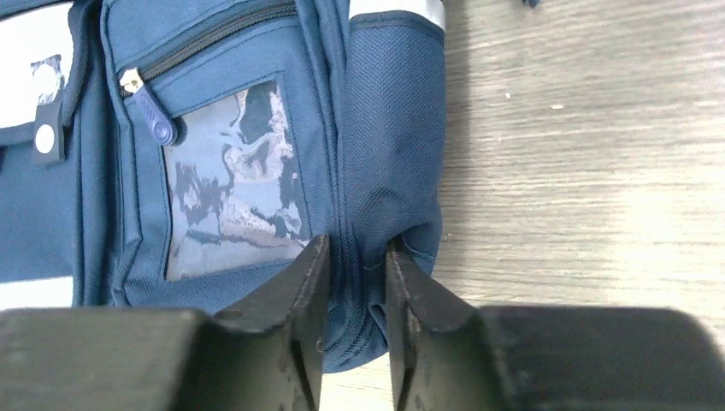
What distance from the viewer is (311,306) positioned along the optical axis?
0.092 metres

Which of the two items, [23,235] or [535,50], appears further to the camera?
[23,235]

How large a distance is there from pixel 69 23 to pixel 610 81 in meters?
0.268

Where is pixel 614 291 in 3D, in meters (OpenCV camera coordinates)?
(0.107, 0.036, 0.156)

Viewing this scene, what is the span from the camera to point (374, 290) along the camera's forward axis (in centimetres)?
13.8

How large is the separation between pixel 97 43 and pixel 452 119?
0.640 ft

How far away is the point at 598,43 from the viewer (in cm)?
15.3

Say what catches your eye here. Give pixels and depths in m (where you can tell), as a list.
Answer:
- bag [393, 129]: 0.131 m
- clear pocket [231, 179]
- table [598, 215]: 0.157 m

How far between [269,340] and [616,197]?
0.158m

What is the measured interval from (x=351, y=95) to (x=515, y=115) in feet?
0.263

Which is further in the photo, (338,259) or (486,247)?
(486,247)

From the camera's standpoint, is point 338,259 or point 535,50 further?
point 535,50

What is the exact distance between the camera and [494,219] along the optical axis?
0.174 metres

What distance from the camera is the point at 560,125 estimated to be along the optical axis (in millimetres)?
161

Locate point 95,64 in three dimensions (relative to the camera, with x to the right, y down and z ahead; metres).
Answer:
(-0.147, -0.077, 0.199)

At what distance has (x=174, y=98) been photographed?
0.609ft

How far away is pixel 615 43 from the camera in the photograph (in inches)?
5.93

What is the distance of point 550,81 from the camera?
16.1 centimetres
